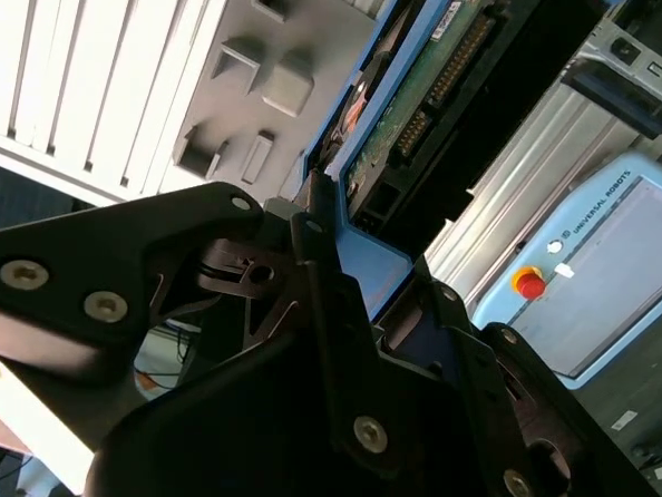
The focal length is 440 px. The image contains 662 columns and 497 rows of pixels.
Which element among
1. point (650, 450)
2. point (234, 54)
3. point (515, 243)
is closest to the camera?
point (234, 54)

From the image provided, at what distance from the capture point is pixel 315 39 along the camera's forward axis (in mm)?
414

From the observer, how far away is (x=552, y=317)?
54.8 cm

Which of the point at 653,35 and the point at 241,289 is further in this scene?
the point at 653,35

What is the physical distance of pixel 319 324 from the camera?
0.278 feet

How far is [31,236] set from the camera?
2.96 inches

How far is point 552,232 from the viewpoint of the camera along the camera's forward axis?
1.577 ft

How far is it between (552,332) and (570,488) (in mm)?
525

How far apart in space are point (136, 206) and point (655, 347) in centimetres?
212.7

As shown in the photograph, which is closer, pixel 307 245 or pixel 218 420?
pixel 218 420

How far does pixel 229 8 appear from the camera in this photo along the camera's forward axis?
0.40m

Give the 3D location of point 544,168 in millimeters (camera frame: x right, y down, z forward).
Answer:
(235, -88, 488)

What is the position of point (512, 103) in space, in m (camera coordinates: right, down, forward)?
(0.050, -0.040, 0.121)

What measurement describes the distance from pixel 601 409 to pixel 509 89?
2224 mm

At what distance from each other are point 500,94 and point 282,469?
10.8cm

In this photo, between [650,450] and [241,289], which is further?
[650,450]

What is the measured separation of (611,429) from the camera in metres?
1.97

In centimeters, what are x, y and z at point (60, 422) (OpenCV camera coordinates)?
(-4.0, 2.6, 6.3)

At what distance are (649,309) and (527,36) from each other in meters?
0.58

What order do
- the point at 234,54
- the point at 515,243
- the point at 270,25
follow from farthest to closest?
the point at 515,243 → the point at 270,25 → the point at 234,54

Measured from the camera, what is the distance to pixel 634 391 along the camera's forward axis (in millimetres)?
1844

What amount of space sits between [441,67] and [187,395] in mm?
106

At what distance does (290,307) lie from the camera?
0.10 meters
